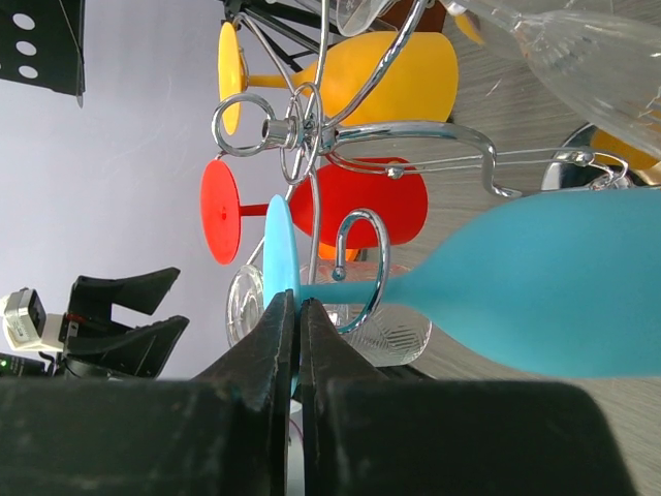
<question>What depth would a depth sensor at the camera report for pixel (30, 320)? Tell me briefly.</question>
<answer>That's 43.7 cm.</answer>
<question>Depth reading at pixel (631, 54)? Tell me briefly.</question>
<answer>The depth is 19.2 cm.</answer>
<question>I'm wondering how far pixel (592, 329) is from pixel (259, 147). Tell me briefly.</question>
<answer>I get 17.5 cm.</answer>
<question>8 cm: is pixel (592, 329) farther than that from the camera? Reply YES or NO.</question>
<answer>YES</answer>
